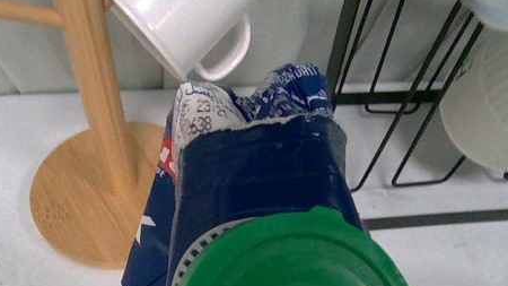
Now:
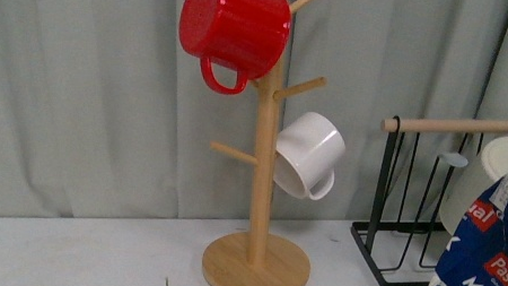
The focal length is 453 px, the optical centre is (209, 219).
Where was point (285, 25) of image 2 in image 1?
out of view
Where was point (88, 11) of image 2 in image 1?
out of view
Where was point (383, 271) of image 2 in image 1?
hidden
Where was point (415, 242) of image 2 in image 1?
[394, 128]
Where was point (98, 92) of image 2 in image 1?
out of view
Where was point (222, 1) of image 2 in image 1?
out of view
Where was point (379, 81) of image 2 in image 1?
out of view
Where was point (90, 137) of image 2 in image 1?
out of view
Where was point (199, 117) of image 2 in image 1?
out of view
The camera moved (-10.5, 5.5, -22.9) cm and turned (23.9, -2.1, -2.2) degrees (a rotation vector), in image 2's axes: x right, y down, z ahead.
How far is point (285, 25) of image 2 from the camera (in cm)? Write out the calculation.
Match in image 1: out of view, so can't triangulate
Depth ~ 36.2 cm
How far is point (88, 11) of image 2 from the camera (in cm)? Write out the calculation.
Match in image 1: out of view, so can't triangulate
Depth ~ 44.9 cm
